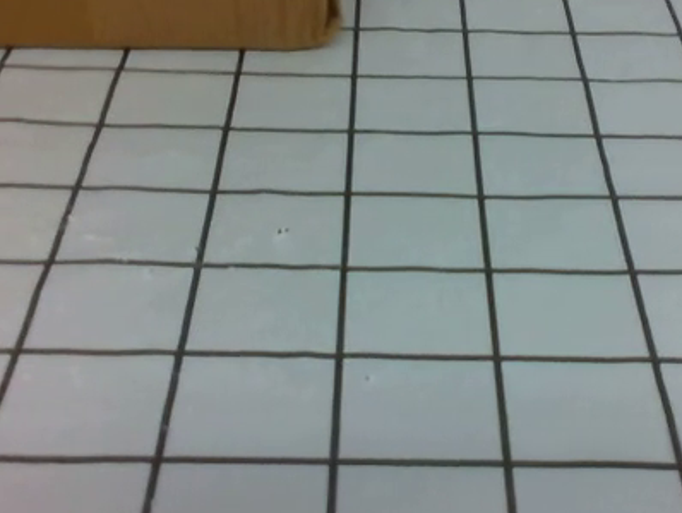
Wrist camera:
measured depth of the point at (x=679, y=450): 28.3 centimetres
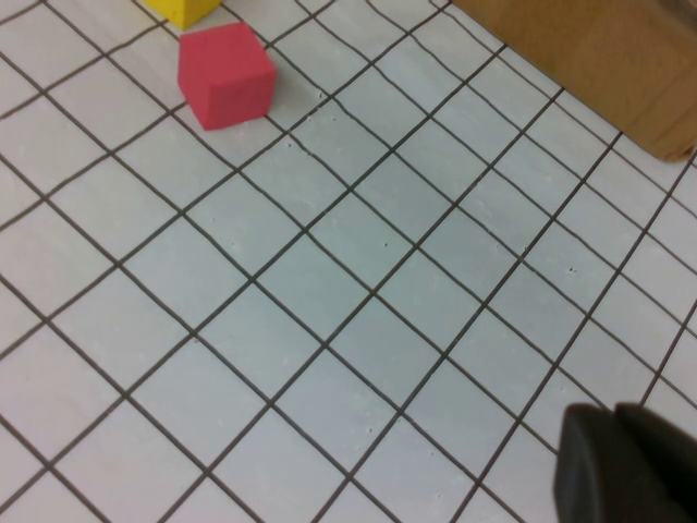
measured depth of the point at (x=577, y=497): 10.5 centimetres
